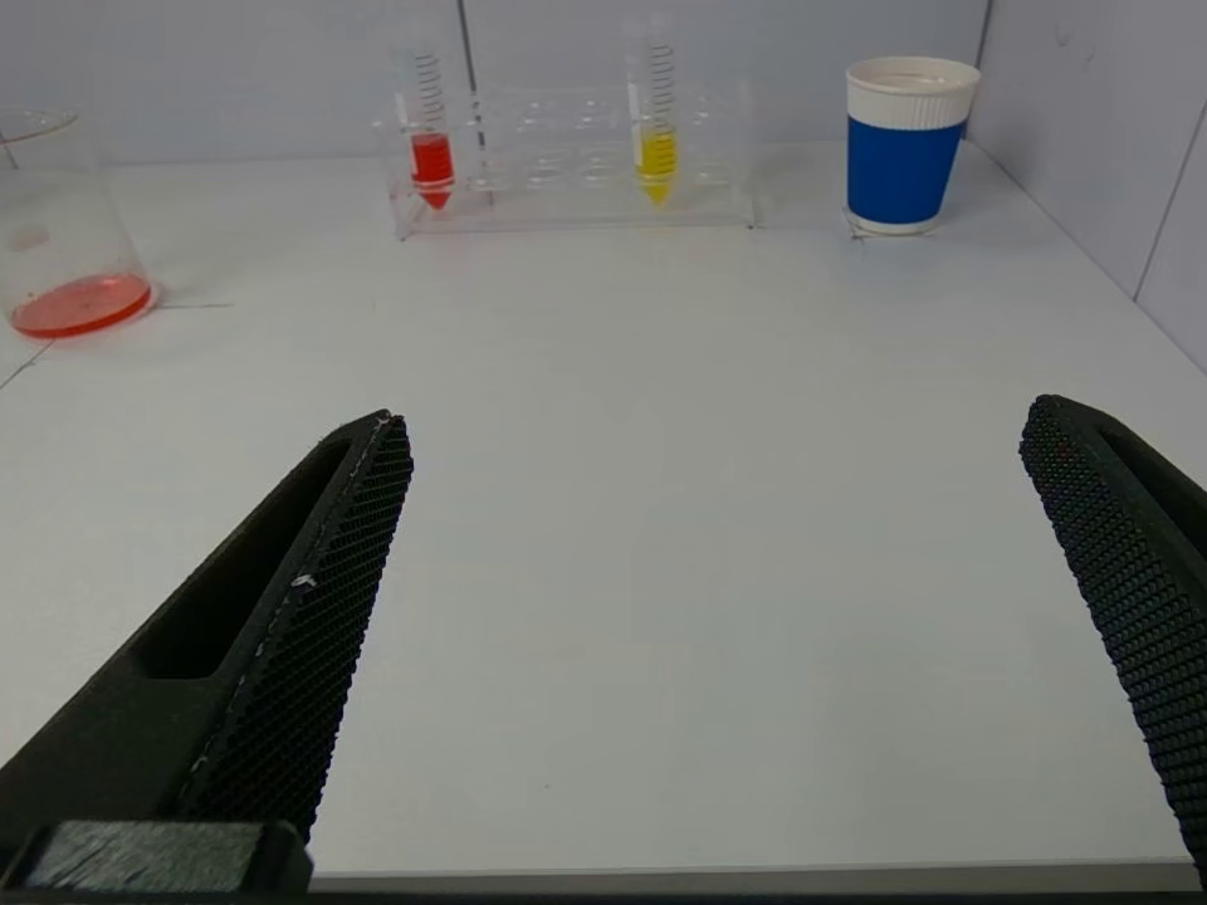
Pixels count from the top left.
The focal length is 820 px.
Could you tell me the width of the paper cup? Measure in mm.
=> Approximately 63 mm.
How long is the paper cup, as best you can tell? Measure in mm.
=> 109 mm, roughly.
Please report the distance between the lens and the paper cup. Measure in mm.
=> Approximately 454 mm.
